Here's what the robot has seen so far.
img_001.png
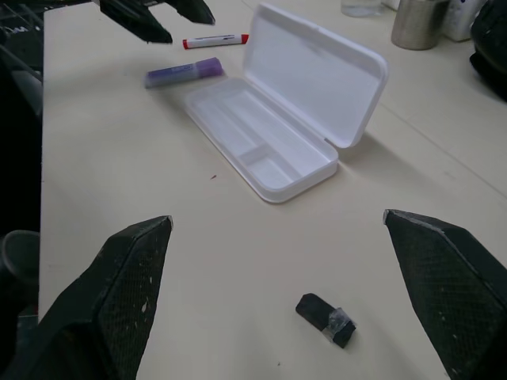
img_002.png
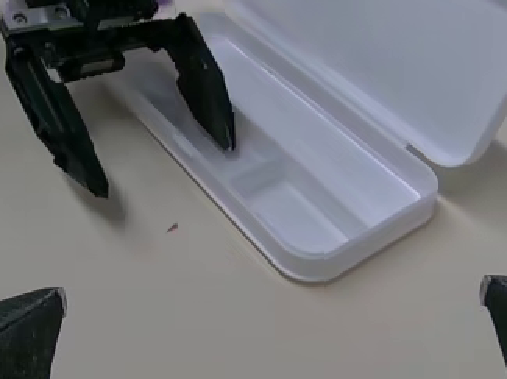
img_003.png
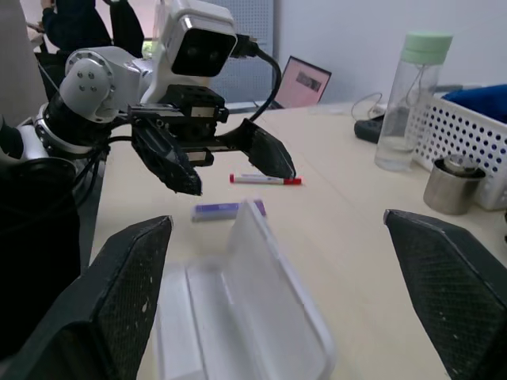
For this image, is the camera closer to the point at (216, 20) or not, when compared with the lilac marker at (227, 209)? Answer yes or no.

Yes.

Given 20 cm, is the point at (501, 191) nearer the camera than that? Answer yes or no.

No.

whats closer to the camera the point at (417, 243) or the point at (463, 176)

Closer: the point at (417, 243)

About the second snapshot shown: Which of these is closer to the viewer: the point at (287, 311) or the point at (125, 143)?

Should be the point at (287, 311).

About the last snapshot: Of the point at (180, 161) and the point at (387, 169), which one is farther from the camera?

It would be the point at (387, 169).

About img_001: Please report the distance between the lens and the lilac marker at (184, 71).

That's 43.3 cm.

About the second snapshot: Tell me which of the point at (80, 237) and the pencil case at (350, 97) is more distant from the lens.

I'd go with the pencil case at (350, 97).

